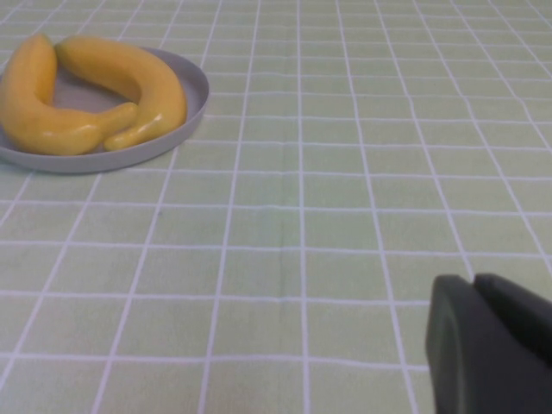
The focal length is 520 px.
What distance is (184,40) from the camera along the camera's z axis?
1.675ft

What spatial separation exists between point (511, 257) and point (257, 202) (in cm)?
15.5

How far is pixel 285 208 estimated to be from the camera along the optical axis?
330 mm

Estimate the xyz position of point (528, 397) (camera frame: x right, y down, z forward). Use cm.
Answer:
(3.4, 2.4, 6.8)

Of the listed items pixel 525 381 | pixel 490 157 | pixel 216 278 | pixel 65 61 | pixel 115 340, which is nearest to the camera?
pixel 525 381

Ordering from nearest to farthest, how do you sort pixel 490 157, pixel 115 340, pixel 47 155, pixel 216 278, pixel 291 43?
pixel 115 340
pixel 216 278
pixel 47 155
pixel 490 157
pixel 291 43

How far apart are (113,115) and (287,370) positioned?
21.4cm

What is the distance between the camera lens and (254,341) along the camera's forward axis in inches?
10.01

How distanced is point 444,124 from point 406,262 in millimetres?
161

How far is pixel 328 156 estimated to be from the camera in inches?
14.75

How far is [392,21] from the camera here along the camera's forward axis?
56.4 centimetres

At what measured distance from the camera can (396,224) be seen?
1.060 feet

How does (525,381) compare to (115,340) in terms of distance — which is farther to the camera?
(115,340)

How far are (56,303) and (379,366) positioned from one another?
0.165 metres

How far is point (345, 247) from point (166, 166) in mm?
138

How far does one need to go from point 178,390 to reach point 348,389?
0.077 metres

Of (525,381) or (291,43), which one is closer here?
(525,381)

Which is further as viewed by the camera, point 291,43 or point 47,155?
point 291,43

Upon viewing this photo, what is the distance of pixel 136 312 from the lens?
26.5cm

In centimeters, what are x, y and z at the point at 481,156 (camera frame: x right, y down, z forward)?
(15.6, -4.1, 38.2)

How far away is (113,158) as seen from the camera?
344 mm

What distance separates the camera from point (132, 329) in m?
0.257

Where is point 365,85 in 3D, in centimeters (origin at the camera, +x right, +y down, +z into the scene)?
(8.5, -11.1, 45.6)
